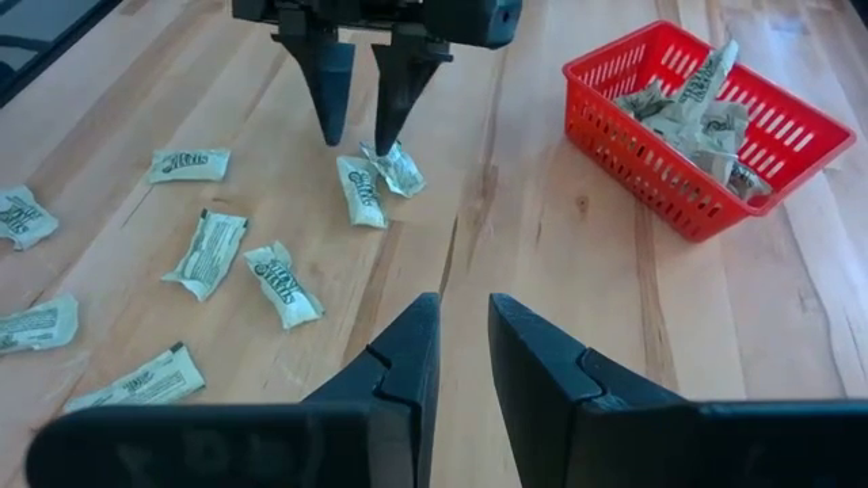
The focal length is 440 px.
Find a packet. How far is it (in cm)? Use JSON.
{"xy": [296, 304], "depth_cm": 24.8}
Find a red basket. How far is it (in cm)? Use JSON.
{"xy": [796, 140], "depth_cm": 29.1}
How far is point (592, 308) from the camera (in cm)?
26.2
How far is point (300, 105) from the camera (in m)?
0.350
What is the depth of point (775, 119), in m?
0.297
